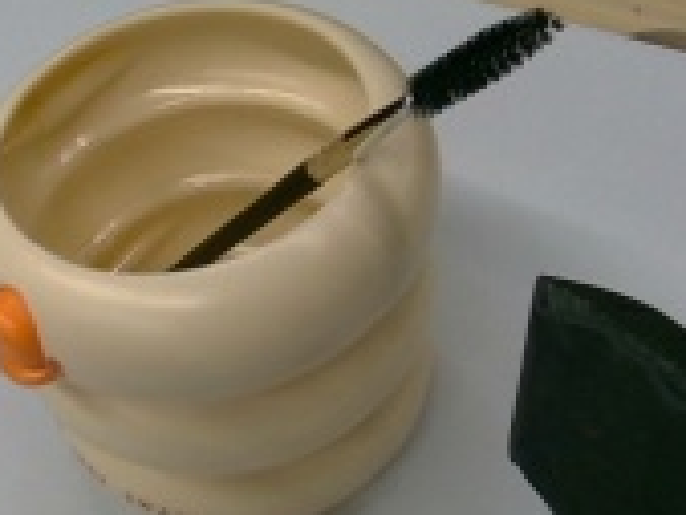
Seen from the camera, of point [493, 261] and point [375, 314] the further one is point [493, 261].
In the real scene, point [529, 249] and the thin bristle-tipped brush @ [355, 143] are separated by 0.12 m, point to point.
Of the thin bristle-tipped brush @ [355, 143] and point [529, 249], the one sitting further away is point [529, 249].
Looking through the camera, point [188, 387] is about 0.16 m away.
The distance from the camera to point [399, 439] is 0.22 m.
